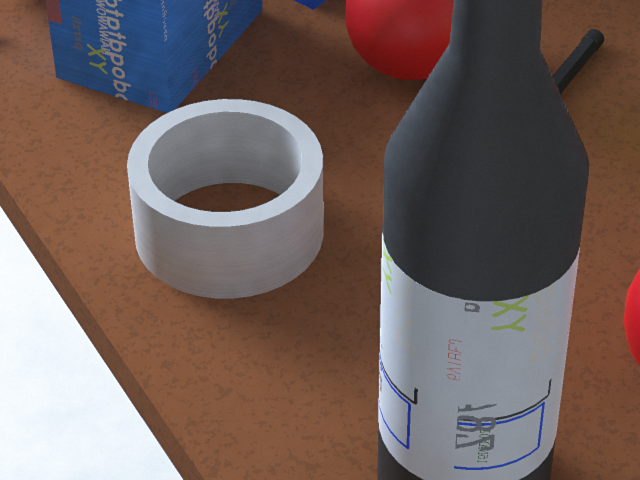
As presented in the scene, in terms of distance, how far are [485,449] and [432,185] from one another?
0.134 m

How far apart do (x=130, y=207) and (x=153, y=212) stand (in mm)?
73

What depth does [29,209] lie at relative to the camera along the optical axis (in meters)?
0.918

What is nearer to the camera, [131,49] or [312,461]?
[312,461]

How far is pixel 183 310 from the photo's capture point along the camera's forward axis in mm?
864

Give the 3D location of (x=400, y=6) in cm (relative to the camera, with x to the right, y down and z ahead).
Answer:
(4.3, -12.5, 94.7)

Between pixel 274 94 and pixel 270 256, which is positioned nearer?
pixel 270 256

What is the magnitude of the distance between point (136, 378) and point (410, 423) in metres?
0.169

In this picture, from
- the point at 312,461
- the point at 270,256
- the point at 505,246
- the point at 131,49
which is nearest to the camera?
the point at 505,246

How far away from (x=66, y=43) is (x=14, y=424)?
42.47 inches

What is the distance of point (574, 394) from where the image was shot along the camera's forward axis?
0.822 meters

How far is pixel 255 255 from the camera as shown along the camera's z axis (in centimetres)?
85.3

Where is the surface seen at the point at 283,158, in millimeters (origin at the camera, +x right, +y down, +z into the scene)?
(-19, -42, 905)

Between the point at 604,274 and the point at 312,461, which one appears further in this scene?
the point at 604,274

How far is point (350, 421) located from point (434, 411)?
113 millimetres

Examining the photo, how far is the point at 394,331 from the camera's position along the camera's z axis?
0.694m

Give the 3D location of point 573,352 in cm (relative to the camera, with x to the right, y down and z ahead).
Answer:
(12.0, 5.3, 84.1)

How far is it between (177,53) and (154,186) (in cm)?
12.5

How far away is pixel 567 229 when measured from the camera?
2.127ft

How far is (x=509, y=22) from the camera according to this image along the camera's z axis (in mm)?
597

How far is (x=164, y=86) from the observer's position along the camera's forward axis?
96.1cm

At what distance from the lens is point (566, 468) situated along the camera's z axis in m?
0.790

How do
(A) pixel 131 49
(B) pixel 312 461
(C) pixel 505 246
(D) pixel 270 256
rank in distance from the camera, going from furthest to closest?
(A) pixel 131 49 > (D) pixel 270 256 > (B) pixel 312 461 > (C) pixel 505 246
